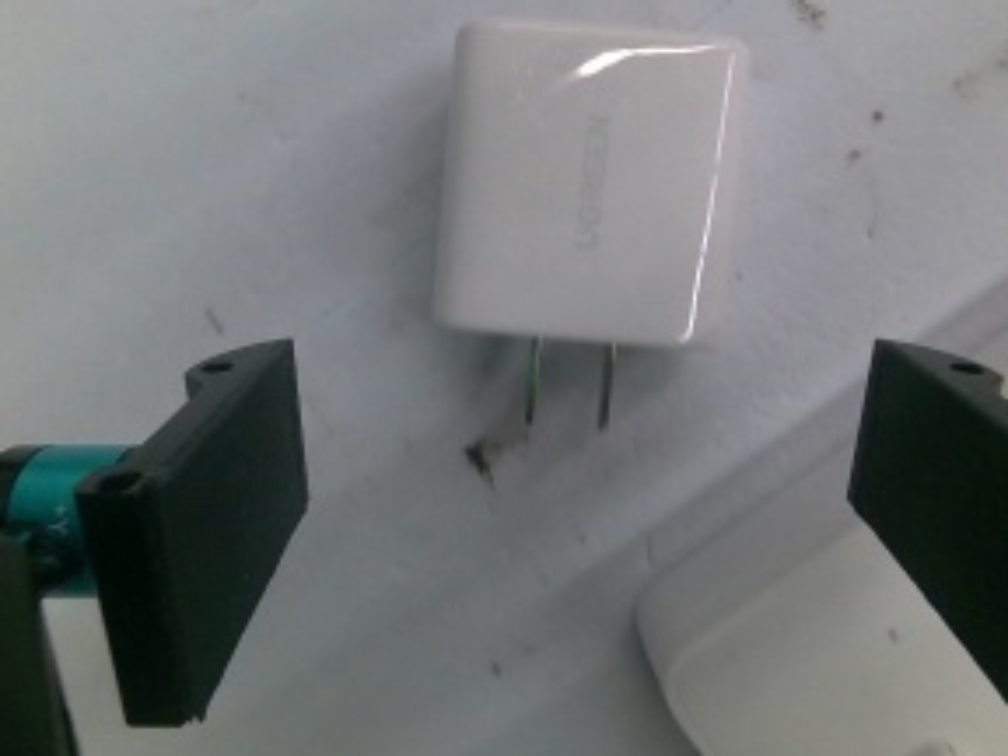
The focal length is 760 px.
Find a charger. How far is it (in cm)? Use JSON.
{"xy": [596, 110], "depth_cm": 11.3}
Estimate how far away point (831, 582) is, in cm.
11.8
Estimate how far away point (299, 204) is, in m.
0.145
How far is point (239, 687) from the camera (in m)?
0.152
